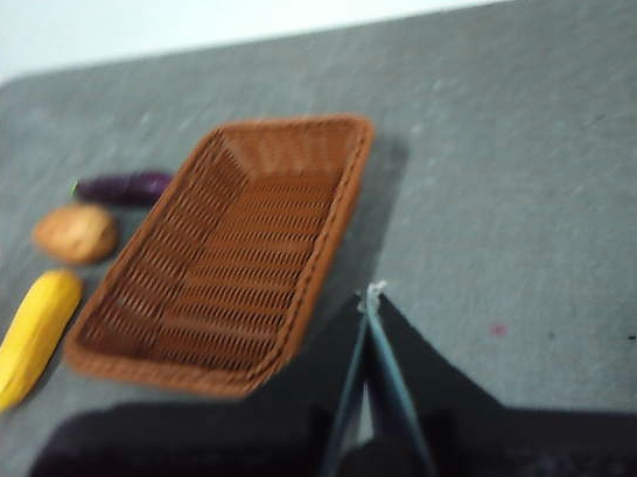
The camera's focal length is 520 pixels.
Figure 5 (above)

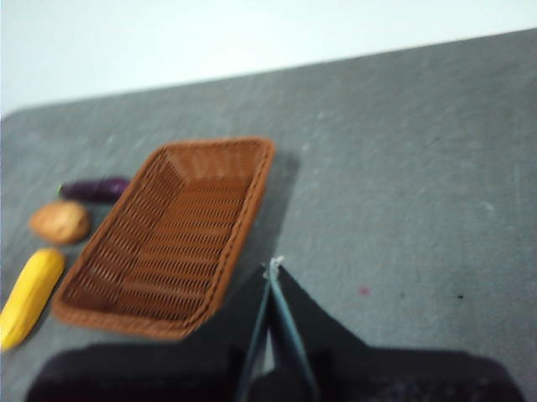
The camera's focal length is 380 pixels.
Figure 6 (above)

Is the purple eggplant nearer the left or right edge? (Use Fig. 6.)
left
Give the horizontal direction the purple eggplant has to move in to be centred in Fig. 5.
right
